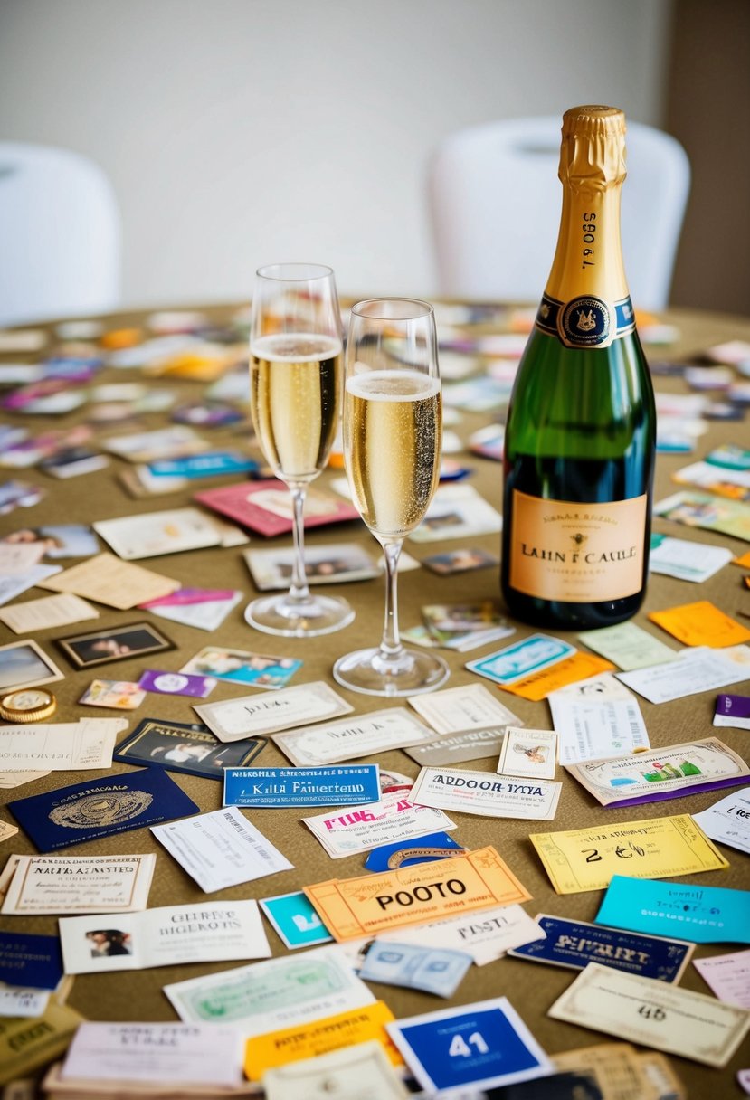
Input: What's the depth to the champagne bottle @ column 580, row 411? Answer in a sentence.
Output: From the viewpoint of this photo, the champagne bottle @ column 580, row 411 is 107.9 cm away.
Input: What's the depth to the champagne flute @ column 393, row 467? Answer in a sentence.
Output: From the viewpoint of this photo, the champagne flute @ column 393, row 467 is 95.9 cm away.
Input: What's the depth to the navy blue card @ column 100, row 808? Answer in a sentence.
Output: From the viewpoint of this photo, the navy blue card @ column 100, row 808 is 88.8 cm away.
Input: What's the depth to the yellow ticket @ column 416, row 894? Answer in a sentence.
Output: From the viewpoint of this photo, the yellow ticket @ column 416, row 894 is 82.9 cm away.
